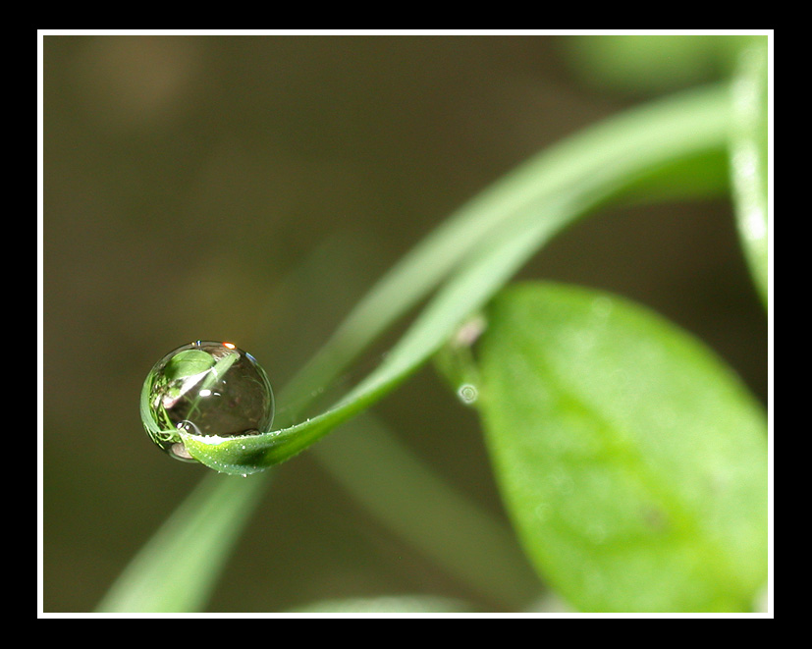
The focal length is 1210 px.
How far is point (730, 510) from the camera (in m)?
0.037
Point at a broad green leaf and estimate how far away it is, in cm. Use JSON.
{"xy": [623, 455], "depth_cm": 3.8}
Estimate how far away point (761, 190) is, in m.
0.039
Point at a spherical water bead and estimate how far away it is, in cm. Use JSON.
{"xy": [205, 396], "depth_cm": 3.3}
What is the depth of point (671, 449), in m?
0.038
